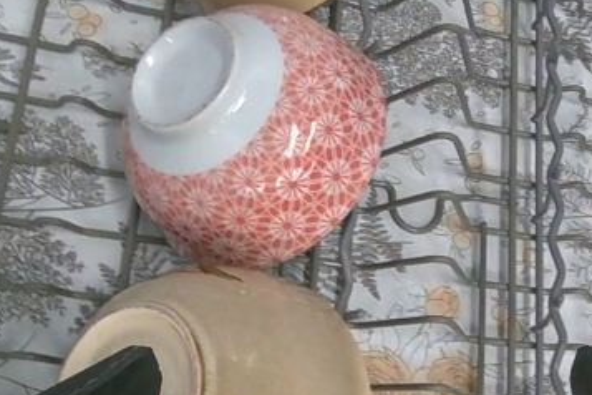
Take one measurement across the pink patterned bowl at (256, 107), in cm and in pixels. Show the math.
Physical size: about 9.9 cm
Opposite edges: (125, 127), (381, 145)
Size in the image = sqrt((381 - 125)^2 + (145 - 127)^2) = 257 px
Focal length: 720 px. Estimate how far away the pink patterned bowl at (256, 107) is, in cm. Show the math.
Distance = focal length * physical size / size in the image = 720 * 9.9 / 257 = 27.7 cm
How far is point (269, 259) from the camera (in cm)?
28.2
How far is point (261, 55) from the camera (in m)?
0.260
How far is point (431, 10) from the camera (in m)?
0.397
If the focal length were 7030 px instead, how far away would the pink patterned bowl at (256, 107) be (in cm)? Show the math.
Distance = focal length * physical size / size in the image = 7030 * 9.9 / 257 = 270.8 cm
